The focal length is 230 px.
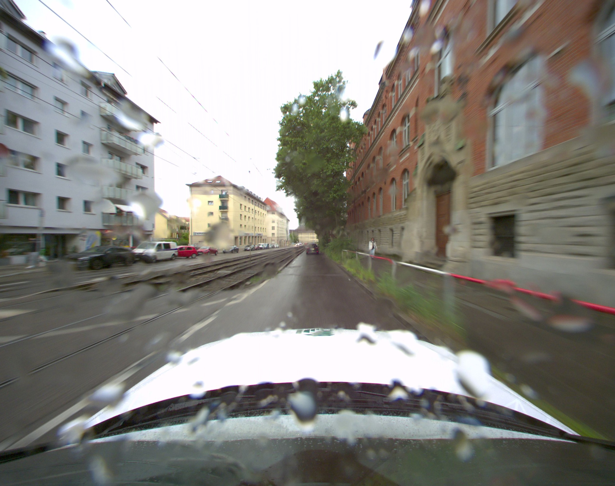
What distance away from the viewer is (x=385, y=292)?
617 cm

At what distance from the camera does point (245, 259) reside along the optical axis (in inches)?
990

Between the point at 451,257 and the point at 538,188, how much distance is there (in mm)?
3481

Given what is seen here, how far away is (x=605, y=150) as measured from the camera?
439 cm

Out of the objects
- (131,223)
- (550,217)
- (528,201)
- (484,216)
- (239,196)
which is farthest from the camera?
(239,196)

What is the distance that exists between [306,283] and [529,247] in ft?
21.8

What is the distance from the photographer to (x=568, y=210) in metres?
5.02

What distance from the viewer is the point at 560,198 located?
517cm

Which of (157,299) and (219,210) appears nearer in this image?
(157,299)

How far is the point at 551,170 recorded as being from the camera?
212 inches

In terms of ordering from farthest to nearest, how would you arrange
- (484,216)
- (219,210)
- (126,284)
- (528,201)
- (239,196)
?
(239,196), (219,210), (126,284), (484,216), (528,201)

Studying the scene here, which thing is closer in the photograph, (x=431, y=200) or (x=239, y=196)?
(x=431, y=200)

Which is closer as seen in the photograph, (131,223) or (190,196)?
(131,223)

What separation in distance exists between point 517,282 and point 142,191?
3616cm

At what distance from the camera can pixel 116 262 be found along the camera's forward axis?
17.4 meters

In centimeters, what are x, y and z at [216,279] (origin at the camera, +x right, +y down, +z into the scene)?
(-444, 174, 1079)

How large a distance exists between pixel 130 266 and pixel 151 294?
1421 cm

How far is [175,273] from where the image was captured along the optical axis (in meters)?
12.9

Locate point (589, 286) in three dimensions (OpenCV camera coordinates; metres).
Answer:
(5.53, 0.88, 4.58)

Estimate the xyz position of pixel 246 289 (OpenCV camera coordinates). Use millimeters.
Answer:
(-2214, 1603, 7769)

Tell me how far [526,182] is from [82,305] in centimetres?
1198

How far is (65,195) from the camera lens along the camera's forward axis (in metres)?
19.7

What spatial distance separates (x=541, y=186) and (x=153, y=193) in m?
36.4
